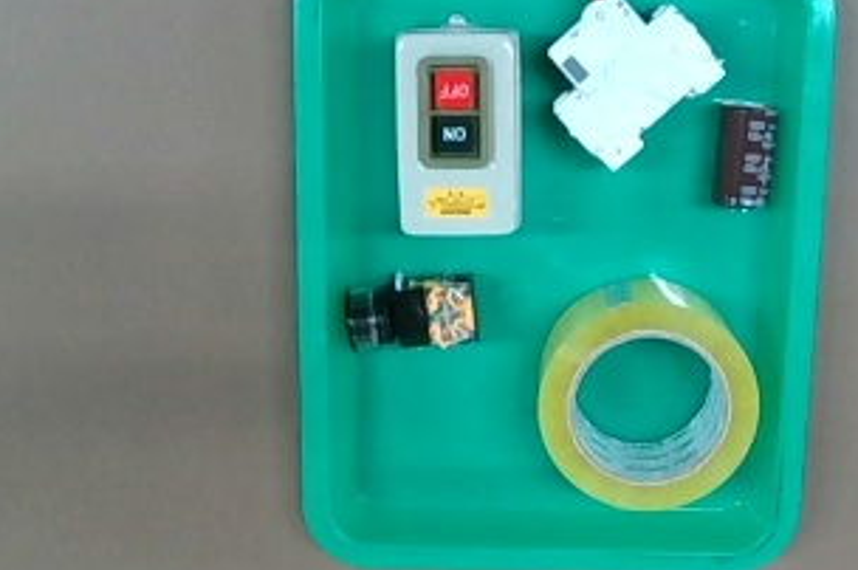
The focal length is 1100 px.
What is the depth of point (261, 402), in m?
0.595
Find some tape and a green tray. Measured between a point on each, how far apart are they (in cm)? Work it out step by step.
Tape: at (627, 472), depth ≈ 56.3 cm
Green tray: at (427, 464), depth ≈ 60.4 cm
Difference in the image plane ≈ 10.7 cm
Depth difference = 60.4 - 56.3 = 4.1 cm
Straight-line distance = √(difference in the image plane² + depth difference²) = √(10.7² + 4.1²) = 11.5 cm
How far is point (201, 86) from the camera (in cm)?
56.1
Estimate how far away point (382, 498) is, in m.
0.607
